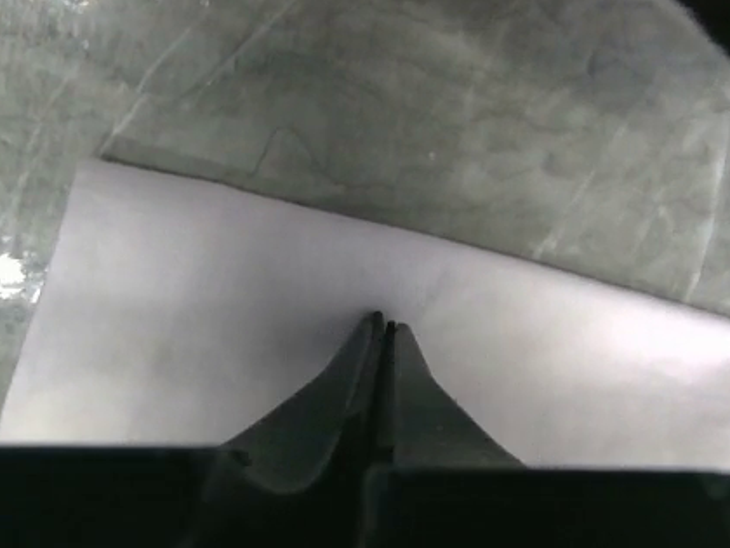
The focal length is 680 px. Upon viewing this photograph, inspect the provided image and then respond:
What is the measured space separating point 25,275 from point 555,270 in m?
0.113

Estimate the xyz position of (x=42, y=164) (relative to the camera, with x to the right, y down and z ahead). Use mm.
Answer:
(-59, -20, 128)

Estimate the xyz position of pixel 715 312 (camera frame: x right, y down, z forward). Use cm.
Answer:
(9.4, 1.0, 17.6)

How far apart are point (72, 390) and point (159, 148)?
0.174 feet

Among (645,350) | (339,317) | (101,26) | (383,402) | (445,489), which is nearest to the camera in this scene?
(445,489)

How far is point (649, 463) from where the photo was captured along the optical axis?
184 millimetres

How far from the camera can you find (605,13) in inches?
5.62

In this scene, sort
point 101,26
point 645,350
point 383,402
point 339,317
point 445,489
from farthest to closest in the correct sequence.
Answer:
1. point 645,350
2. point 339,317
3. point 101,26
4. point 383,402
5. point 445,489

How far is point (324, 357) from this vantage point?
6.06 inches

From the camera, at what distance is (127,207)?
0.440 ft

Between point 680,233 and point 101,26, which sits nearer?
point 101,26

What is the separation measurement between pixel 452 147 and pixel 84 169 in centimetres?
7.3

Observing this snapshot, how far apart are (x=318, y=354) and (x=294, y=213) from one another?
0.033m

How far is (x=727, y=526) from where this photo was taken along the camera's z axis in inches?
1.22

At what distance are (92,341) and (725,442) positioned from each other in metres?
0.168

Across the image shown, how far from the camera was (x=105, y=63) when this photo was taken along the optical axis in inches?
4.93

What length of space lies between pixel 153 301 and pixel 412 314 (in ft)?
0.182

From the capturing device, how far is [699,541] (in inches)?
1.20

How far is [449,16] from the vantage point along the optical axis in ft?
0.446

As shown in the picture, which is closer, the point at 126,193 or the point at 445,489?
the point at 445,489

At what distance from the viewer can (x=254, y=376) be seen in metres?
0.152

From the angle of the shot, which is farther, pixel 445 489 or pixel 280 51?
pixel 280 51

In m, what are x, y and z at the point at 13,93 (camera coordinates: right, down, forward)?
(-0.062, -0.032, 0.123)
